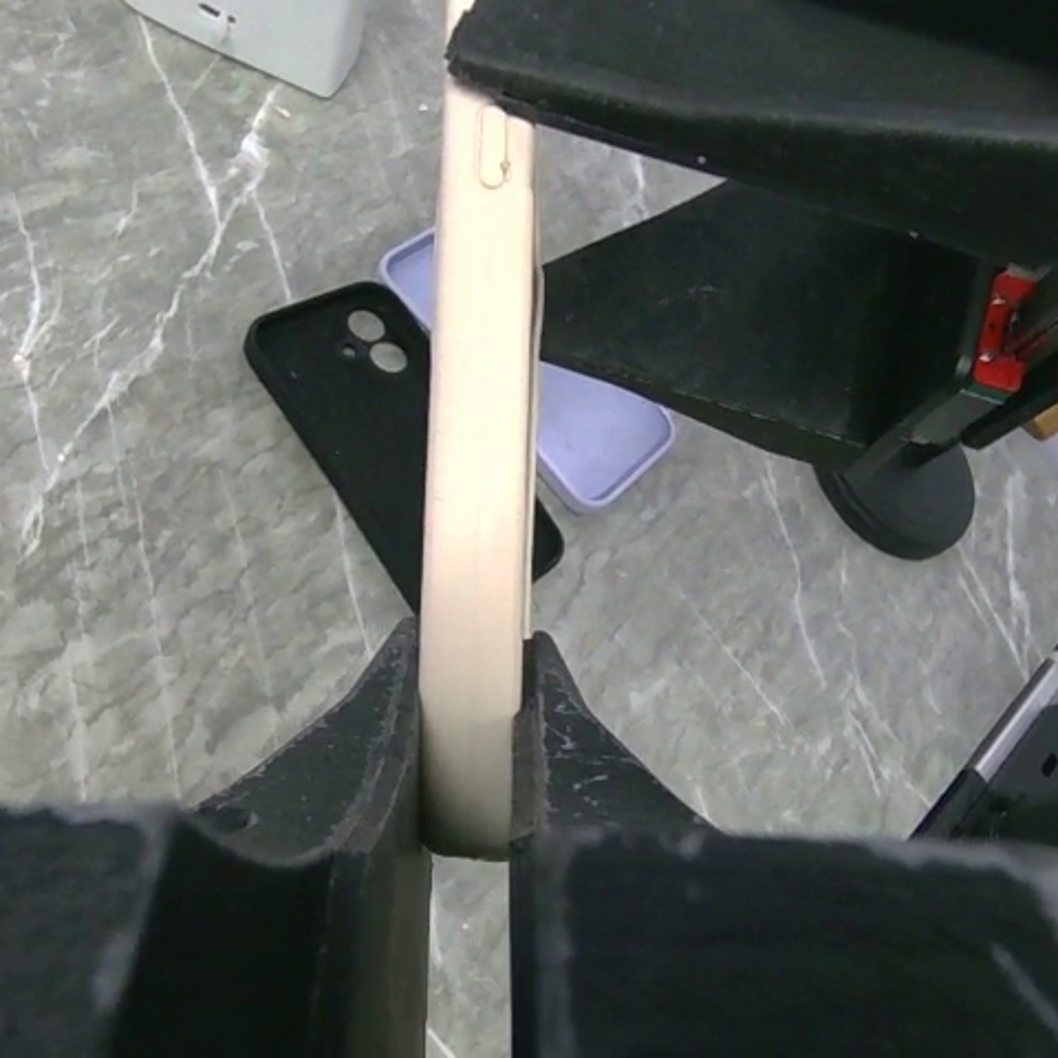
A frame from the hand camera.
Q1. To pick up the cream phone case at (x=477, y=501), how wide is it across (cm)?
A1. 1.2 centimetres

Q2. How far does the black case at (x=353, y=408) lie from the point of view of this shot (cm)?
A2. 39.7 centimetres

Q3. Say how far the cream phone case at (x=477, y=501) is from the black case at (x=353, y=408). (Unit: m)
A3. 0.300 metres

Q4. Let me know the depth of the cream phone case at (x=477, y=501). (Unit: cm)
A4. 10.9 centimetres

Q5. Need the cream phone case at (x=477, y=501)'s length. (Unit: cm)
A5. 8.9 centimetres

